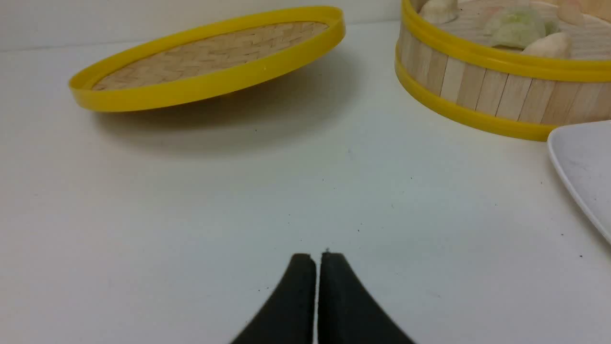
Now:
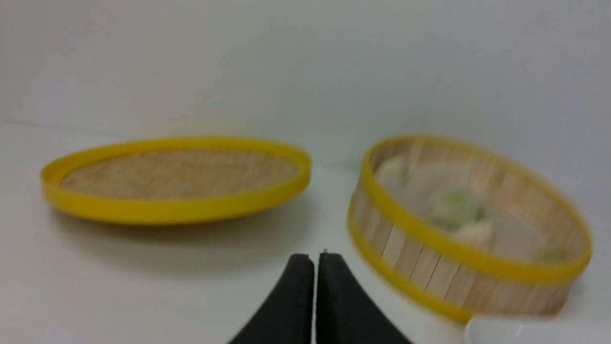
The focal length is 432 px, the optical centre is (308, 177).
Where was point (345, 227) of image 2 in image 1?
[394, 78]
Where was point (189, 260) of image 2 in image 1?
[237, 140]
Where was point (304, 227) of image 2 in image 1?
[350, 87]
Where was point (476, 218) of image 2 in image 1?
[545, 33]
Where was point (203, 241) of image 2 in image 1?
[247, 120]
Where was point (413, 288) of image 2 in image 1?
[481, 121]
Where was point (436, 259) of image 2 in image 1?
[503, 81]
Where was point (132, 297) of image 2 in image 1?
[189, 182]
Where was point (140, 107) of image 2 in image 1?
[152, 2]
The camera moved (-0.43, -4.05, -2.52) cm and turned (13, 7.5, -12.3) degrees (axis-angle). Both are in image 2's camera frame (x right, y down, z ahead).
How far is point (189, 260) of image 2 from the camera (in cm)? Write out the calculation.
In image 1: (237, 140)
Lens distortion: small
Without the rotation = (237, 140) rotated by (-13, -7.5, 12.3) degrees = (177, 217)
Disparity in y = 217 - 260 = -43 px
Pixels from centre = 217 - 177 = 40 px
Depth = (focal length * move down - pixels from centre * move ahead) / disparity = (432 * (-4.05) - 40 * (-2.52)) / (-43) = (-1749.6 - (-100.8)) / (-43) = -1648.8 / (-43) = 38.3 cm
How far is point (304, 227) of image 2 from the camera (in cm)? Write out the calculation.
In image 1: (350, 87)
Lens distortion: small
Without the rotation = (350, 87) rotated by (-13, -7.5, 12.3) degrees = (301, 191)
Disparity in y = 191 - 227 = -36 px
Pixels from centre = 191 - 177 = 14 px
Depth = (focal length * move down - pixels from centre * move ahead) / disparity = (432 * (-4.05) - 14 * (-2.52)) / (-36) = (-1749.6 - (-35.28)) / (-36) = -1714.32 / (-36) = 47.6 cm
